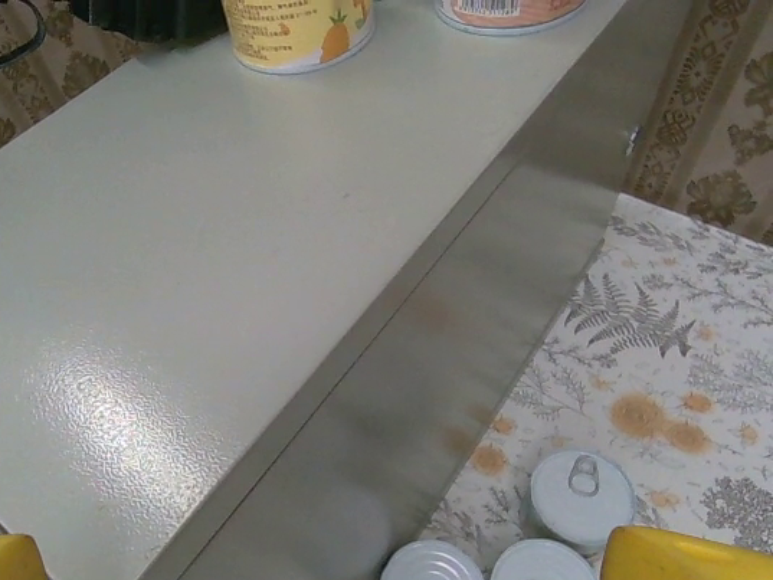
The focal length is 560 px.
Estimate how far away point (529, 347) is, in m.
0.50
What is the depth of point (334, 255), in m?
0.20
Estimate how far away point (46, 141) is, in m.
0.27
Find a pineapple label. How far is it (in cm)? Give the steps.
Pixel: (281, 36)
Edge pixels: (232, 36), (369, 36)
Span in pixels = 369 − 232 = 137 px
Physical span ≈ 6.7 cm
Depth = focal length × physical span / span in pixels = 560 × 6.7 / 137 = 27.4 cm
